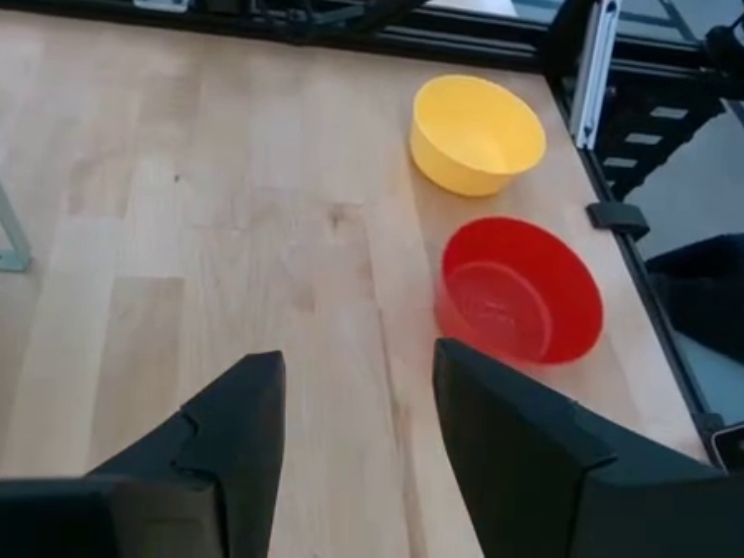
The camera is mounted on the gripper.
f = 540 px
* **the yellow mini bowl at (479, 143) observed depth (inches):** 19.9
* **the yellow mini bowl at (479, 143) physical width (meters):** 0.118
